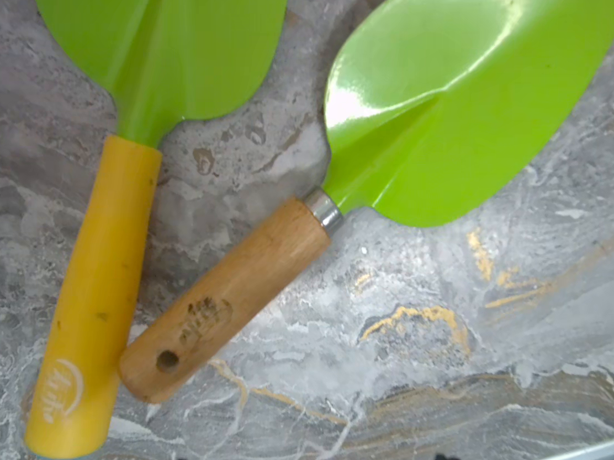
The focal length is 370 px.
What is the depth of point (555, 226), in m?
0.149
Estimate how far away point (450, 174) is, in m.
0.132
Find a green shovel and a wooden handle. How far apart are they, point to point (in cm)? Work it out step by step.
Green shovel: at (461, 73), depth ≈ 12.0 cm
Wooden handle: at (233, 292), depth ≈ 11.8 cm
Gap across the image ≈ 9.9 cm
Depth gap = 12.0 - 11.8 = 0.2 cm
Distance = sqrt(gap across the image^2 + depth gap^2) = sqrt(9.9^2 + 0.2^2) = 9.9 cm
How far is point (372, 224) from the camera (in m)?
0.142
